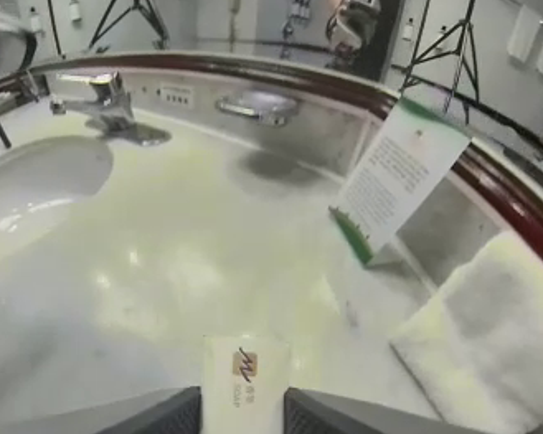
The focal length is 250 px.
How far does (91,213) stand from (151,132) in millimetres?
244

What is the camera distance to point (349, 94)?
1.008 feet

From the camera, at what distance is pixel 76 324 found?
0.505 feet

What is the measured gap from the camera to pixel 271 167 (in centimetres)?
37.8

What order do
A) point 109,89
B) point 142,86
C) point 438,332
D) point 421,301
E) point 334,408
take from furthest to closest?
1. point 142,86
2. point 109,89
3. point 421,301
4. point 438,332
5. point 334,408

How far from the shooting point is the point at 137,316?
172 mm

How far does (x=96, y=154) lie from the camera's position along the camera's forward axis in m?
0.41

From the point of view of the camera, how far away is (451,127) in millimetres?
181

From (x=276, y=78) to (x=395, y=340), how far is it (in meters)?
0.36

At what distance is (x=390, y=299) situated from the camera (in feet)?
0.69

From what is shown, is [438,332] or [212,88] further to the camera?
[212,88]

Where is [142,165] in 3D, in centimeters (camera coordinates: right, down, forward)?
(-19.6, -8.4, 35.5)

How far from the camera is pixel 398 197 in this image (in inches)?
8.58

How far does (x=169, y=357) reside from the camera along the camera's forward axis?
15.0 cm

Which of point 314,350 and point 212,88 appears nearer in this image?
point 314,350

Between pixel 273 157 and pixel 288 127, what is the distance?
0.171 feet

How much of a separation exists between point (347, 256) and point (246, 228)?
11.1cm

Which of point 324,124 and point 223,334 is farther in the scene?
point 324,124

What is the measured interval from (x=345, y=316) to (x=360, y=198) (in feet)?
0.41

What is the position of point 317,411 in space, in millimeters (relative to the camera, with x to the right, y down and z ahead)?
(19, 70, 74)

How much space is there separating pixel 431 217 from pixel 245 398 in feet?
0.78

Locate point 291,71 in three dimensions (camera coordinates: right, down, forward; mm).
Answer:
(30, -206, 336)

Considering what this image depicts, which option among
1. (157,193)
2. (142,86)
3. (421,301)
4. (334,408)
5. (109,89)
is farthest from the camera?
(142,86)
